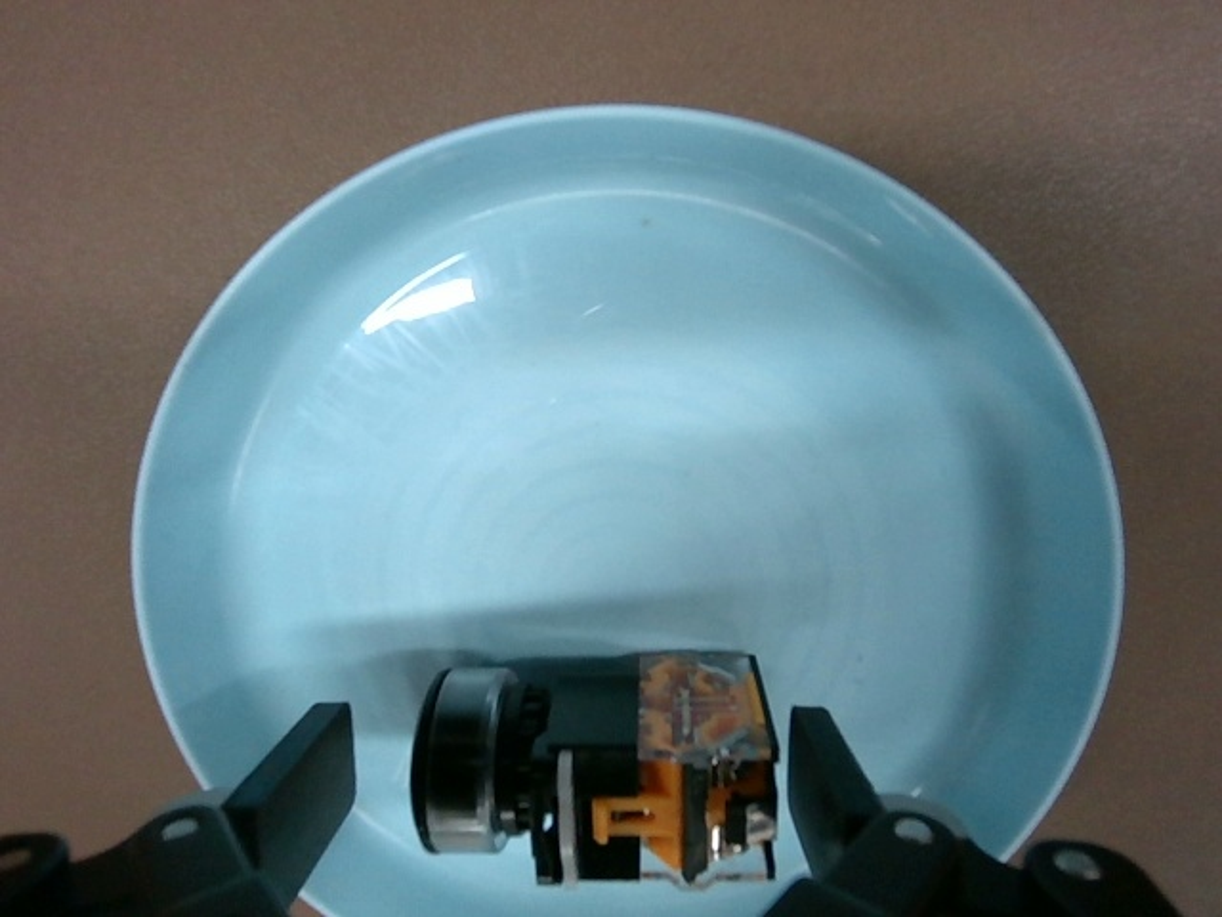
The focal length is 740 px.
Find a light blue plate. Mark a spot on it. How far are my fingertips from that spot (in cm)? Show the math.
Where the fingertips would meet: pixel (570, 746), depth ≈ 16.4 cm
Light blue plate: pixel (587, 381), depth ≈ 14.0 cm
Forward = object depth - fingertip depth = 14.0 - 16.4 = -2.4 cm
Right of the fingertips ≈ 0.5 cm
Down from the fingertips ≈ -7.8 cm
Straight-line distance = √(forward² + right² + down²) = √((-2.4)² + 0.5² + (-7.8)²) = 8.2 cm
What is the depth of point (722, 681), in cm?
14.6
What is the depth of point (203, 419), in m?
0.14
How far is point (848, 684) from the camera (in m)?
0.15
